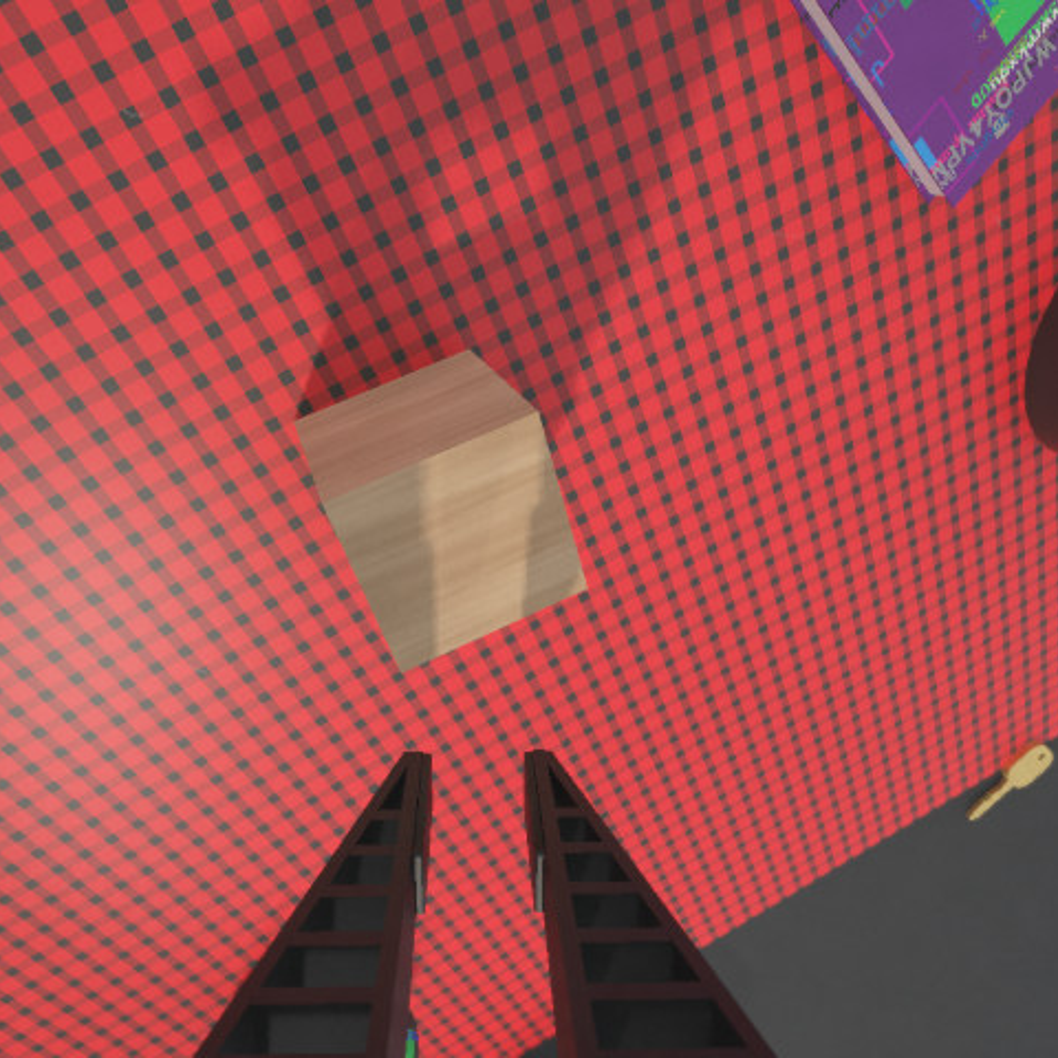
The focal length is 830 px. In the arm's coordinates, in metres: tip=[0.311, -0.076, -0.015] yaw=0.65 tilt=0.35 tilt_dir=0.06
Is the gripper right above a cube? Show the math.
Cube: pixel (444, 505)
Spot straight below the gripper: (400, 599)
Gap right in the image ≈ 0.002 m
Gap up in the image ≈ 0.052 m
Image right, in the arm's axes = (cos(yaw), sin(yaw)) = (cos(0.65), sin(0.65)) = (0.796, 0.605)
Image up, in the arm's axes = (-sin(yaw), cos(yaw)) = (-0.605, 0.796)
Move = gap right × image right + gap up × image up = 0.002 × (0.796, 0.605) + 0.052 × (-0.605, 0.796) = (-0.030, 0.043) m
Target = tip + move = (0.311, -0.076) + (-0.030, 0.043) = (0.281, -0.033) m
Length of the move = √((-0.030)² + 0.043²) = 0.052 m
Lined up (within 0.02 m)? 0.052 ≥ 0.02, so no
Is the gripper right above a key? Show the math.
Key: pixel (1015, 774)
Spot straight below the gripper: (400, 599)
Gap right in the image ≈ 0.272 m
Gap up in the image ≈ -0.148 m
Image right, in the arm's axes = (cos(yaw), sin(yaw)) = (cos(0.65), sin(0.65)) = (0.796, 0.605)
Image up, in the arm's axes = (-sin(yaw), cos(yaw)) = (-0.605, 0.796)
Move = gap right × image right + gap up × image up = 0.272 × (0.796, 0.605) + (-0.148) × (-0.605, 0.796) = (0.306, 0.047) m
Target = tip + move = (0.311, -0.076) + (0.306, 0.047) = (0.617, -0.029) m
Length of the move = √(0.306² + 0.047²) = 0.310 m
Lined up (within 0.02 m)? 0.310 ≥ 0.02, so no
